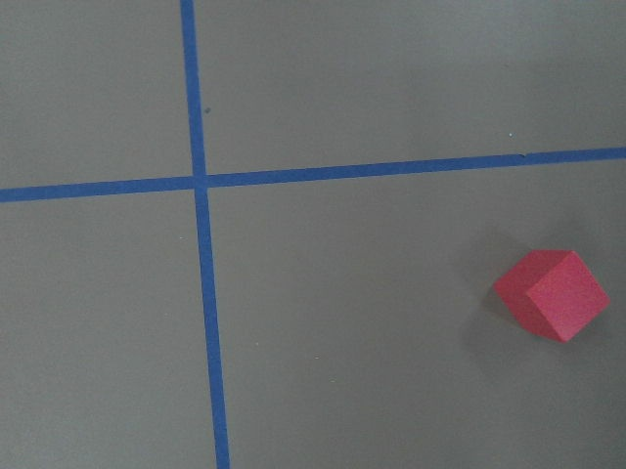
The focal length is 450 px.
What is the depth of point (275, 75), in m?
0.358
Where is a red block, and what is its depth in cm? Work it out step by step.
Location: (551, 292)
Edges: (525, 257), (579, 330)
Size in pixels = sqrt((579 - 525)**2 + (330 - 257)**2) = 91 px
Actual size ~ 7.0 cm
Distance = focal length * actual size / size in pixels = 450 * 7.0 / 91 = 34.6 cm
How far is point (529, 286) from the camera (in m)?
0.334
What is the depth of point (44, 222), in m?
0.337
